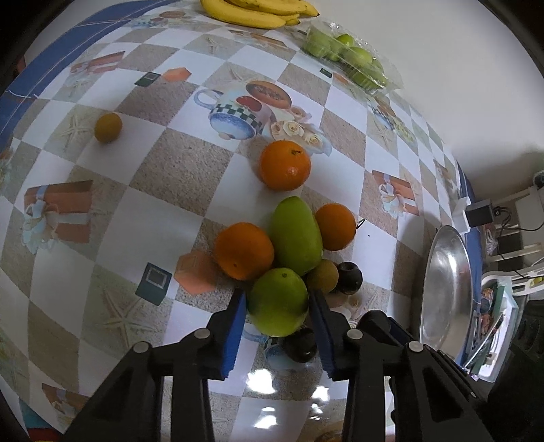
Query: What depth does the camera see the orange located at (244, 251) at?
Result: 118 millimetres
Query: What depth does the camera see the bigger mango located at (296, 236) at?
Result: 131 millimetres
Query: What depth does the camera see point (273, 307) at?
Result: 106 millimetres
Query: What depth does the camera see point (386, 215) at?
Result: 216 millimetres
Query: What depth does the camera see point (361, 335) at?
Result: 74 millimetres
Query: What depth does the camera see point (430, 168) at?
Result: 302 millimetres
